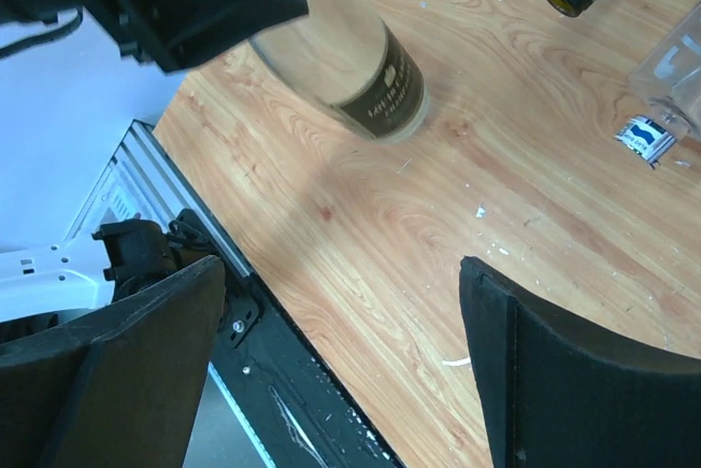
Shove the bottle at pixel (333, 53) toward the silver cap at pixel (643, 135): does it go left or right in this picture?
right
If a wiper moved leftward across the whole photo, which would it pass later, the silver cap at pixel (643, 135) or the bottle at pixel (333, 53)?
the bottle
